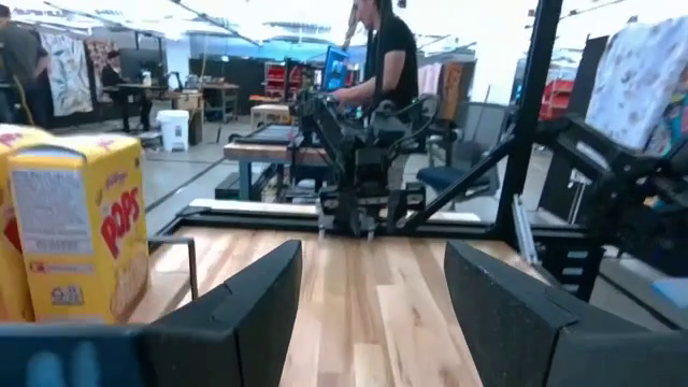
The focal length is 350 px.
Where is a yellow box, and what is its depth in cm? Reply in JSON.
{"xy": [80, 237], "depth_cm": 19.8}
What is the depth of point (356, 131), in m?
0.73
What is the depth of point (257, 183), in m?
2.28
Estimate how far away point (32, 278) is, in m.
0.20
